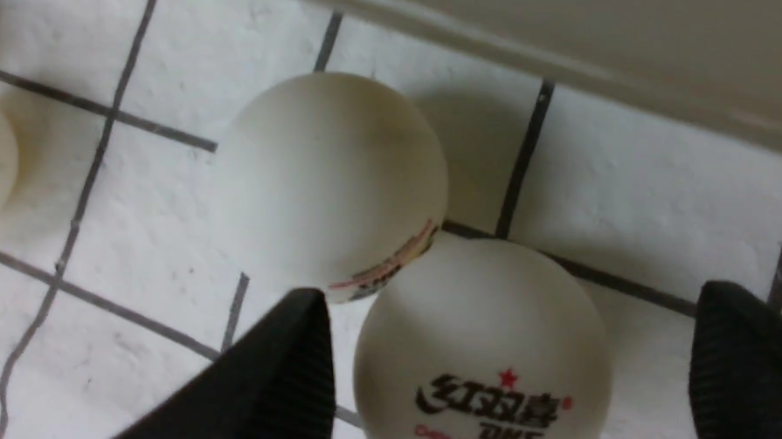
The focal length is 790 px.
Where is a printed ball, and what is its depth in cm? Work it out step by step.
Position in the image: (483, 366)
Edge pixels: (359, 337), (606, 337)
Size in the image = 606 - 359 = 247 px
Actual size ≈ 3.7 cm
Distance from the camera = focal length * actual size / size in the image = 790 * 3.7 / 247 = 11.8 cm
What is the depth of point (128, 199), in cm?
17.4
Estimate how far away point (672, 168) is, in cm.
14.2
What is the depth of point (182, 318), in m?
0.166
